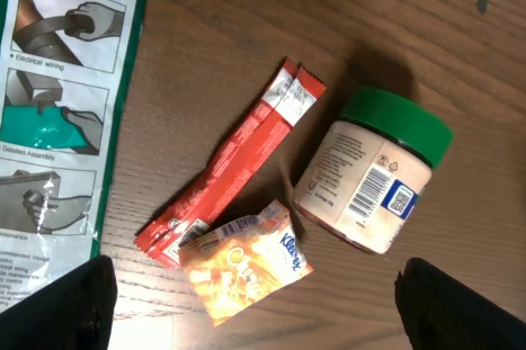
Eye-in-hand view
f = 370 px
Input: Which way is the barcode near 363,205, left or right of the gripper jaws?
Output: Right.
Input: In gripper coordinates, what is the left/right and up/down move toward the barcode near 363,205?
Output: Right by 6.0 centimetres and down by 4.4 centimetres.
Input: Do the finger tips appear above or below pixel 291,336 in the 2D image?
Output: Above.
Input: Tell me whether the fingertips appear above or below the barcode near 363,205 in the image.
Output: Below.
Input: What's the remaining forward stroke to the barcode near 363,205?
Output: 9.5 centimetres.
